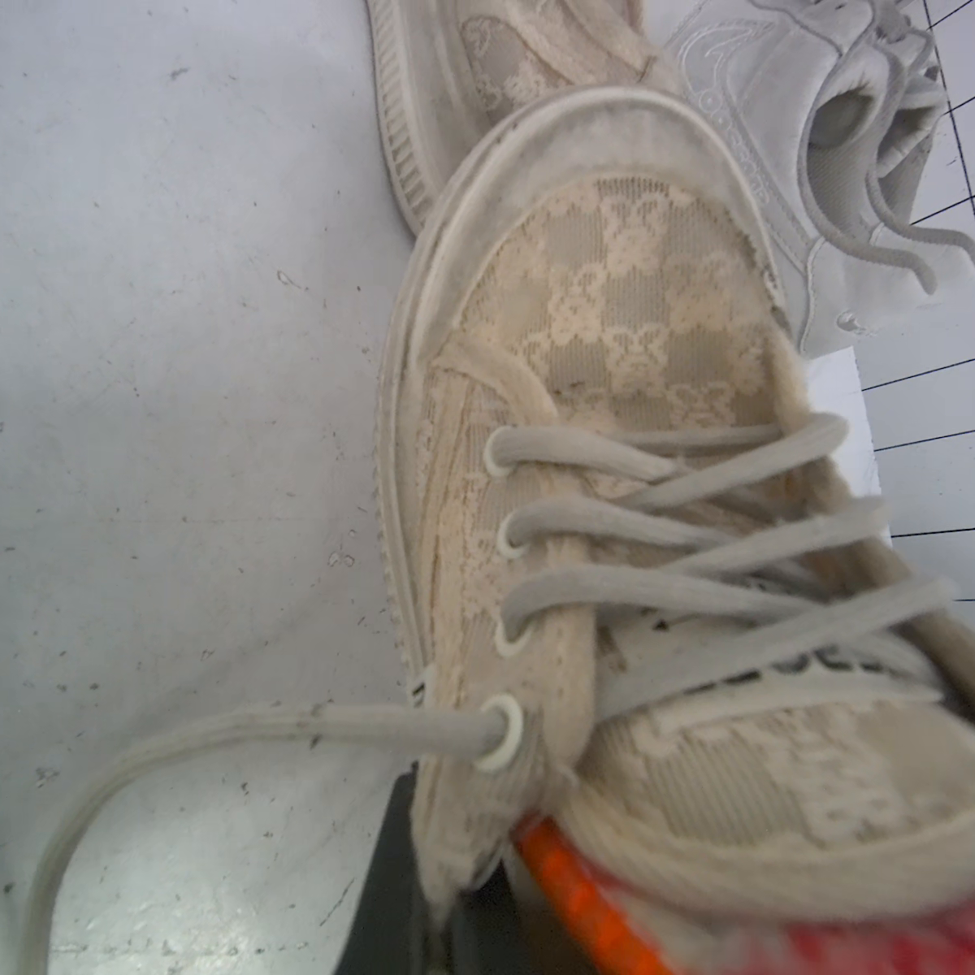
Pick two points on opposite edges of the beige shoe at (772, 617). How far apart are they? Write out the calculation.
Physical size ≈ 12.7 cm
Edges: (725, 149), (803, 920)
Size in the image = √((803 − 725)² + (920 − 149)²) = 775 px
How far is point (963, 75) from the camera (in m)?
0.489
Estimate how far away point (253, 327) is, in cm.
15.9
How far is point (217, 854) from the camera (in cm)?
13.5
